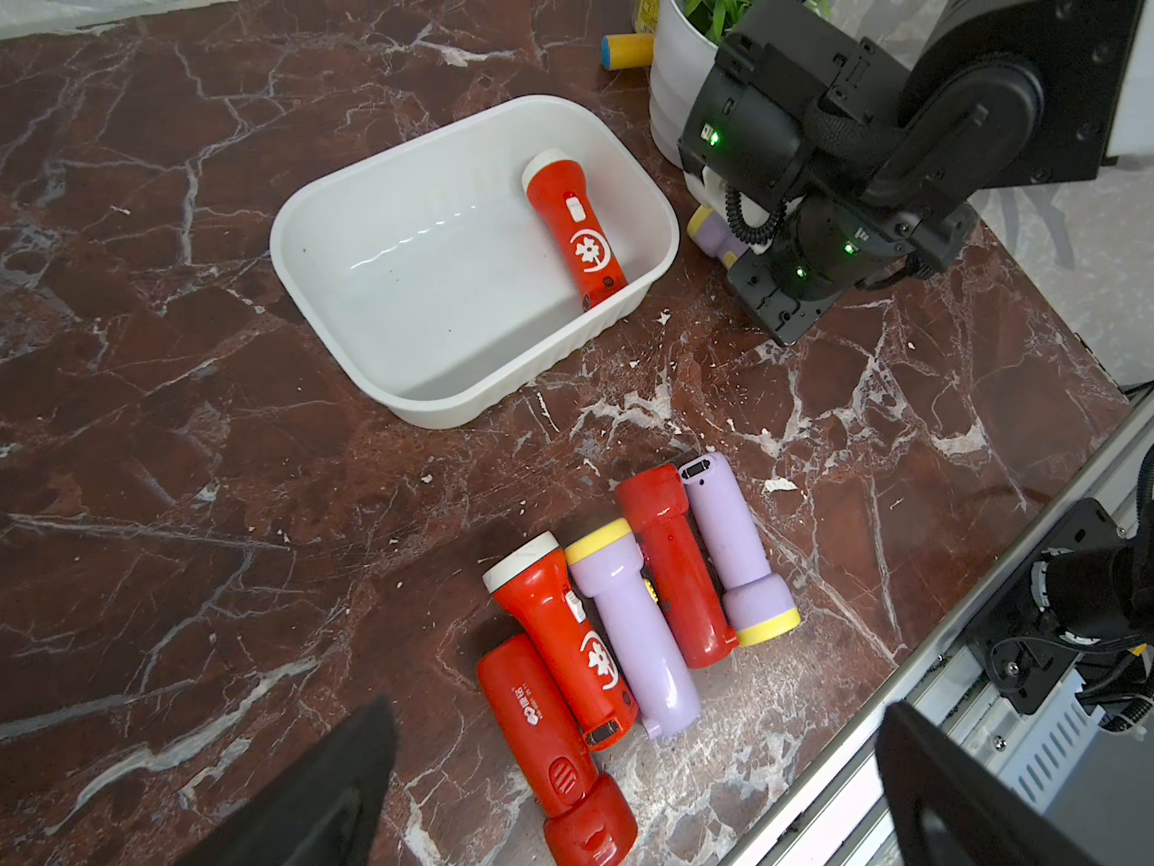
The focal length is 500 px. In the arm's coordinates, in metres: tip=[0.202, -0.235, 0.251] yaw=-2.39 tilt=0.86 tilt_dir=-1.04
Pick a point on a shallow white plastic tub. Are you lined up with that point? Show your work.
Shallow white plastic tub: at (286, 256)
Where the gripper would land, going straight down: (541, 676)
Gap right in the image ≈ -0.164 m
Gap up in the image ≈ 0.217 m
Image right, in the arm's axes = (cos(yaw), sin(yaw)) = (cos(-2.39), sin(-2.39)) = (-0.731, -0.683)
Image up, in the arm's axes = (-sin(yaw), cos(yaw)) = (0.683, -0.731)
Move = gap right · image right + gap up · image up = -0.164 · (-0.731, -0.683) + 0.217 · (0.683, -0.731) = (0.268, -0.047) m
Goal = tip + move = (0.202, -0.235) + (0.268, -0.047) = (0.470, -0.282) m
Length of the move = √(0.268² + (-0.047)²) = 0.272 m
Lined up (within 0.02 m)? 0.272 ≥ 0.02, so no
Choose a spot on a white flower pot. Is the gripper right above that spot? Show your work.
White flower pot: at (676, 85)
Where the gripper would land, going straight down: (541, 676)
Gap right in the image ≈ 0.079 m
Gap up in the image ≈ 0.408 m
Image right, in the arm's axes = (cos(yaw), sin(yaw)) = (cos(-2.39), sin(-2.39)) = (-0.731, -0.683)
Image up, in the arm's axes = (-sin(yaw), cos(yaw)) = (0.683, -0.731)
Move = gap right · image right + gap up · image up = 0.079 · (-0.731, -0.683) + 0.408 · (0.683, -0.731) = (0.221, -0.352) m
Goal = tip + move = (0.202, -0.235) + (0.221, -0.352) = (0.423, -0.587) m
Length of the move = √(0.221² + (-0.352)²) = 0.416 m
Lined up (within 0.02 m)? 0.416 ≥ 0.02, so no
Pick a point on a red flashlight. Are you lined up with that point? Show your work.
Red flashlight: at (578, 225)
Where the gripper would land, going straight down: (541, 676)
Gap right in the image ≈ 0.008 m
Gap up in the image ≈ 0.293 m
Image right, in the arm's axes = (cos(yaw), sin(yaw)) = (cos(-2.39), sin(-2.39)) = (-0.731, -0.683)
Image up, in the arm's axes = (-sin(yaw), cos(yaw)) = (0.683, -0.731)
Move = gap right · image right + gap up · image up = 0.008 · (-0.731, -0.683) + 0.293 · (0.683, -0.731) = (0.194, -0.220) m
Goal = tip + move = (0.202, -0.235) + (0.194, -0.220) = (0.396, -0.455) m
Length of the move = √(0.194² + (-0.220)²) = 0.293 m
Lined up (within 0.02 m)? 0.293 ≥ 0.02, so no
